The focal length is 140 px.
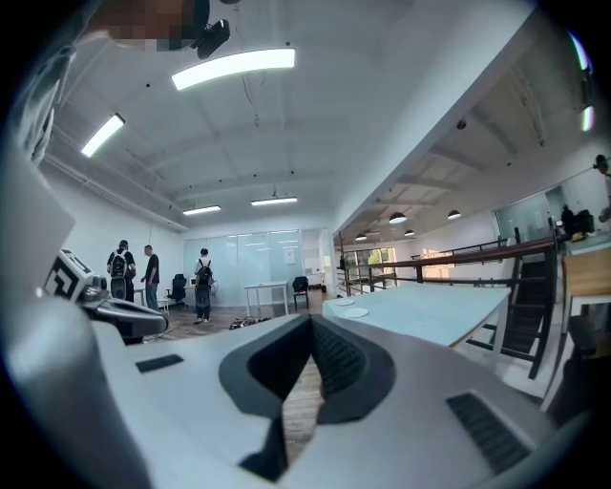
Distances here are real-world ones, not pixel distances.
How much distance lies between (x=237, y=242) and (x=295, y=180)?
2728 millimetres

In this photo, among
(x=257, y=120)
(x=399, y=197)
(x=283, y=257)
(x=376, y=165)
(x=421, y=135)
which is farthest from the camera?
(x=399, y=197)

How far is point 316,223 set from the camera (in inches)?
188.64

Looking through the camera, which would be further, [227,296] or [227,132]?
[227,296]

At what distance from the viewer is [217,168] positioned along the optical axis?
3.162m

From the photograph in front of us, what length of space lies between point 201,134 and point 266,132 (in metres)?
1.382

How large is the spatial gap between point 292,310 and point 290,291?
0.893m

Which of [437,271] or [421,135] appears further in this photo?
[437,271]

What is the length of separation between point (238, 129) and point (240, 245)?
132.52 inches

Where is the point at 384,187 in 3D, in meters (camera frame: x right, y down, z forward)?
(1.125, -0.850, 2.008)

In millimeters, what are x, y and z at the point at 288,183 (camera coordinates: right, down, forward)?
(-669, -1752, 4079)

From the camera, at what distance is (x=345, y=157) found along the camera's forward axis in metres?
3.082

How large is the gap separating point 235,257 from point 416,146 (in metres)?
5.068

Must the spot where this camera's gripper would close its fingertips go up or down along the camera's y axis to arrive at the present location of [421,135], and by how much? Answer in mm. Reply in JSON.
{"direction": "up", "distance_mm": 1123}

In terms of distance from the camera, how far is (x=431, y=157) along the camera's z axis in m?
3.093

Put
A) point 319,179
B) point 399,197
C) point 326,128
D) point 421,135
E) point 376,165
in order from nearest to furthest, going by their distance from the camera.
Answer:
1. point 421,135
2. point 376,165
3. point 326,128
4. point 319,179
5. point 399,197

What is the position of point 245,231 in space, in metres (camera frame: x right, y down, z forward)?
(-2.188, -0.371, 4.559)

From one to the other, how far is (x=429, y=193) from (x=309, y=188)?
5086mm

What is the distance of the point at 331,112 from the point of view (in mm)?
2181

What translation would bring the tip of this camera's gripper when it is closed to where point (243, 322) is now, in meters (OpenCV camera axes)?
(-1.239, 1.422, 2.220)

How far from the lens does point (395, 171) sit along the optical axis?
1.593m

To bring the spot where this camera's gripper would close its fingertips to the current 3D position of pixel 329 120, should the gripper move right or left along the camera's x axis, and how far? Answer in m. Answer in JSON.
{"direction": "right", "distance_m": 0.377}

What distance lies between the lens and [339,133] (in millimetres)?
2658

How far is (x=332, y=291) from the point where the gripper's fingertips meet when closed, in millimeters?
4904

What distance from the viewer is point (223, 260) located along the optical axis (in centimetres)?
434.2

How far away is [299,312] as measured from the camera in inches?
127.95

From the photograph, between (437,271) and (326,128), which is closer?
(326,128)
